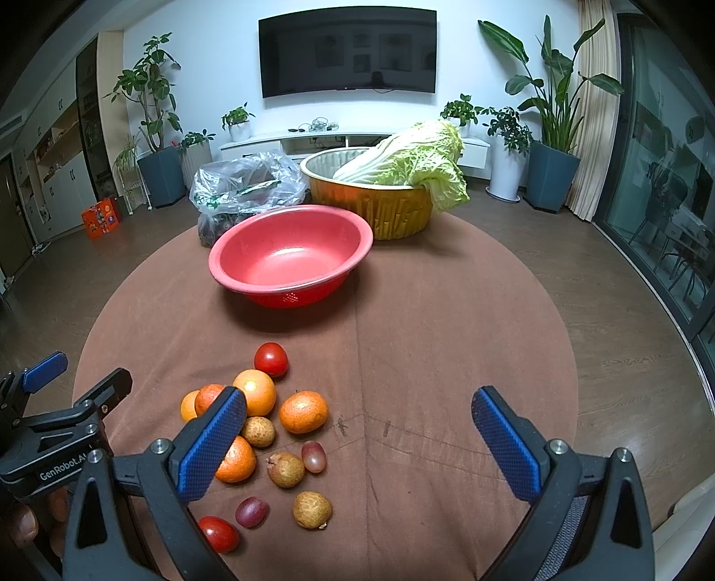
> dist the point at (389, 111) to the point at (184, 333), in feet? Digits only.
7.1
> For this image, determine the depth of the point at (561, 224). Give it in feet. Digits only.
5.4
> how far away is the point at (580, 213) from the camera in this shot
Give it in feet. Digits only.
5.6
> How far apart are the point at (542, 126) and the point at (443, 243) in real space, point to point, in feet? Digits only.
6.8
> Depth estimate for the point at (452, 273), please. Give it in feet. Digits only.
1.2
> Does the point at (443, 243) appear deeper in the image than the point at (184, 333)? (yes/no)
yes
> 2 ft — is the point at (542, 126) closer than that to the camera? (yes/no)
no
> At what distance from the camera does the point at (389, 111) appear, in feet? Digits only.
5.6
